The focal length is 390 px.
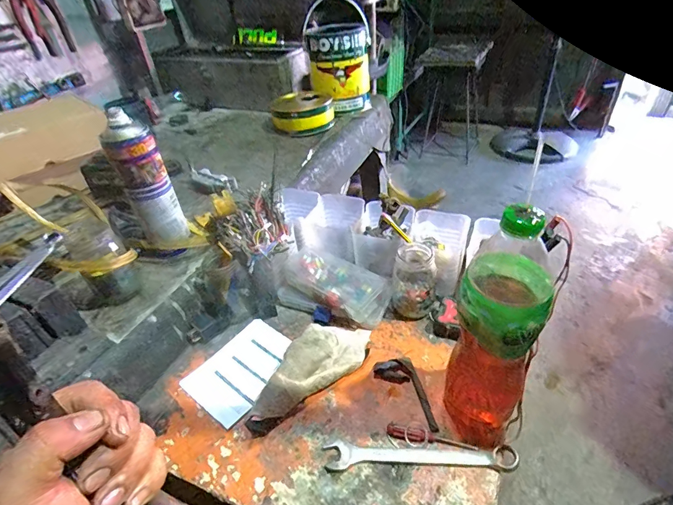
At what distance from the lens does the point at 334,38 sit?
3.213 ft

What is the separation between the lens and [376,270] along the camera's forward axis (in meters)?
0.626

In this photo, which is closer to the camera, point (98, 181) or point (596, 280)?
point (98, 181)

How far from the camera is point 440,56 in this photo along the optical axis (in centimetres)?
174.8

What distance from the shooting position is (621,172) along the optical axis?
1755mm

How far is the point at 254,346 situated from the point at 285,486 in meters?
0.202

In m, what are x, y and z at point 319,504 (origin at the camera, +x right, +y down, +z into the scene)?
(-0.017, 0.258, 0.399)

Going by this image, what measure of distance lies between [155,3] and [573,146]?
1935 millimetres

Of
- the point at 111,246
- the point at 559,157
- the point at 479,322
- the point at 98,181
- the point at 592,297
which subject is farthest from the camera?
the point at 559,157

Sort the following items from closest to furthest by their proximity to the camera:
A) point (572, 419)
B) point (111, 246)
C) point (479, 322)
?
point (479, 322) < point (111, 246) < point (572, 419)

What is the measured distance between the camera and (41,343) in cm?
45.0

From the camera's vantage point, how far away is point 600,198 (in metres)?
1.610

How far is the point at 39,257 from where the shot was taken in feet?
1.596

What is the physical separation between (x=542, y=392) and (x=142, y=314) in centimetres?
94.0

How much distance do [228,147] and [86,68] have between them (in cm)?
44.7

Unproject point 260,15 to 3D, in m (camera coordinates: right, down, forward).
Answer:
(-0.231, -0.728, 1.191)

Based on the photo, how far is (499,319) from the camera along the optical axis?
0.329 metres

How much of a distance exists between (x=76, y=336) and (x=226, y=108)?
35.68 inches

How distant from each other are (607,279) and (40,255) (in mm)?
1474

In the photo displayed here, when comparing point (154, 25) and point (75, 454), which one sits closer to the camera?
point (75, 454)

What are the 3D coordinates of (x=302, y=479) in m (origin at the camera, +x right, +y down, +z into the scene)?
(-0.036, 0.244, 0.418)

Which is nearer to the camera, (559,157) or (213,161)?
(213,161)

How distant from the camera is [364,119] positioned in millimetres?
1085
